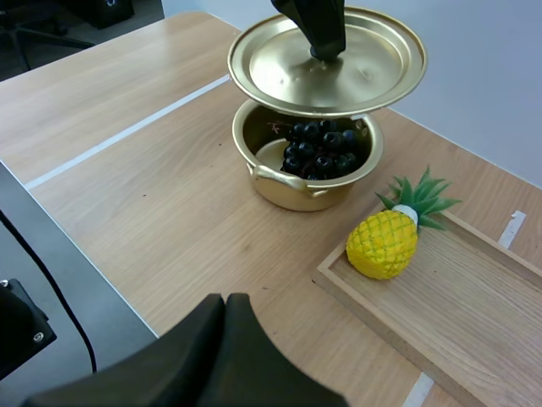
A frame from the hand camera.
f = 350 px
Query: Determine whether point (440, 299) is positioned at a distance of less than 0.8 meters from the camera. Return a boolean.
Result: true
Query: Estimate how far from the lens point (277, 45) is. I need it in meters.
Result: 0.328
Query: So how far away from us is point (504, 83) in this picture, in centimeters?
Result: 41.5
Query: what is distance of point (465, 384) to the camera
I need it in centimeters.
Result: 27.9
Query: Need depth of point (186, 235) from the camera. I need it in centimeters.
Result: 37.7
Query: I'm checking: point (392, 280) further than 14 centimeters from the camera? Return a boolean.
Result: true
